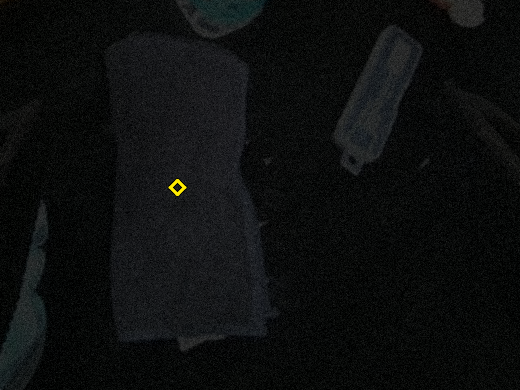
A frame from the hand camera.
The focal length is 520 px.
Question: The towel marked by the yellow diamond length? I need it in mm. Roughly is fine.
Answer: About 175 millimetres, I think.

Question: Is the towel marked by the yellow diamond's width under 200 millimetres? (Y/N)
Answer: Y

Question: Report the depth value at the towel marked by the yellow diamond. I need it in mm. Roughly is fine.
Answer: I'd estimate 298 millimetres.

